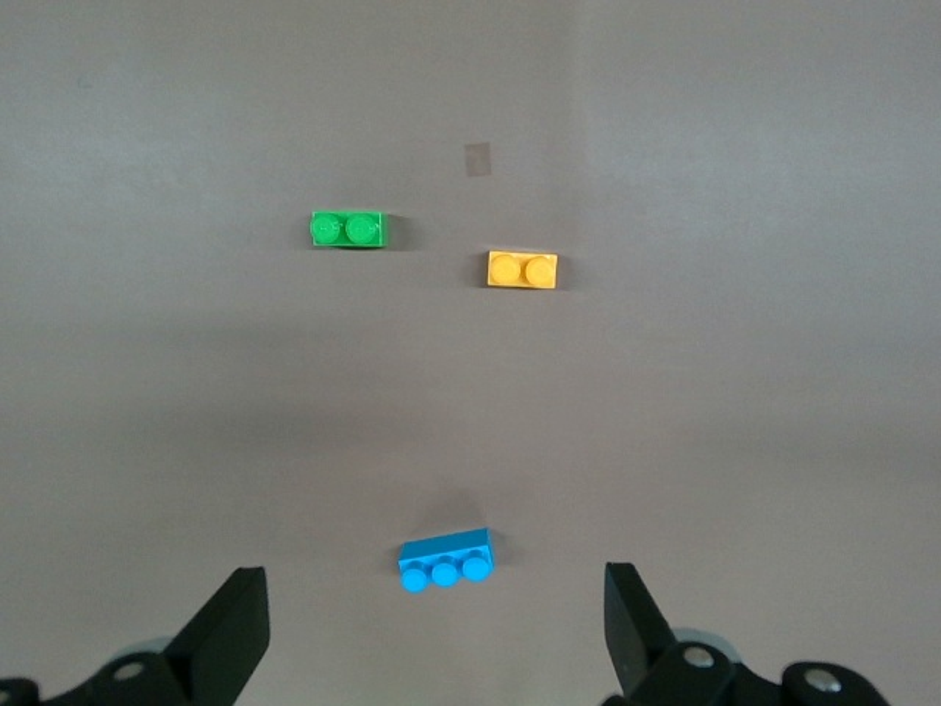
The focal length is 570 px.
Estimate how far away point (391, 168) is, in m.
0.542
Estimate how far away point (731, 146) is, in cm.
53.4
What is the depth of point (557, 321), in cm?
57.0
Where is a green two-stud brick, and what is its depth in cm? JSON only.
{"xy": [349, 230], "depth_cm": 50.5}
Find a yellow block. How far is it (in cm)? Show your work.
Pixel: (522, 268)
Endpoints: (487, 268), (556, 271)
Apparent span = √((556 - 487)² + (271 - 268)²) = 69 px
True span ≈ 6.2 cm
Depth = focal length × true span / apparent span = 570 × 6.2 / 69 = 51.2 cm
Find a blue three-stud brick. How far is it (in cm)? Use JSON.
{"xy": [449, 559], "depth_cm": 58.4}
